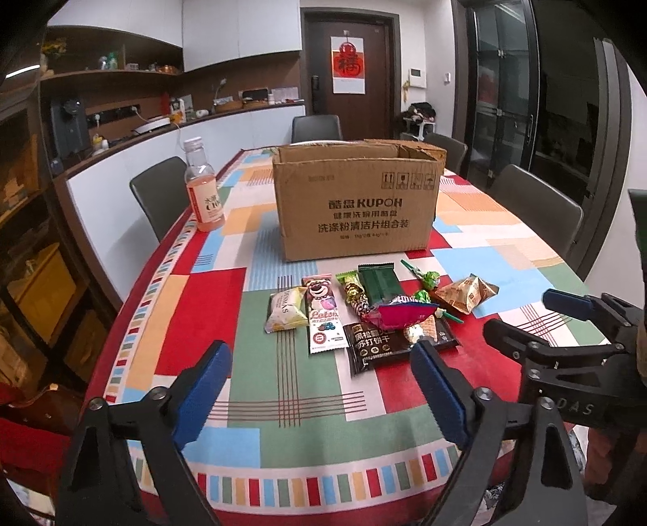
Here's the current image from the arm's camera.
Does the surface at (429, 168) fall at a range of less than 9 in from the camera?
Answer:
no
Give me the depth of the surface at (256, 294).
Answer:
About 12.8 in from the camera.
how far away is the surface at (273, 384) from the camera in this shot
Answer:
Roughly 8.8 in from the viewpoint.
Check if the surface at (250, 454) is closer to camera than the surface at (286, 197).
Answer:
yes
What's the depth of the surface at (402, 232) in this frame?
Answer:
14.0 in.
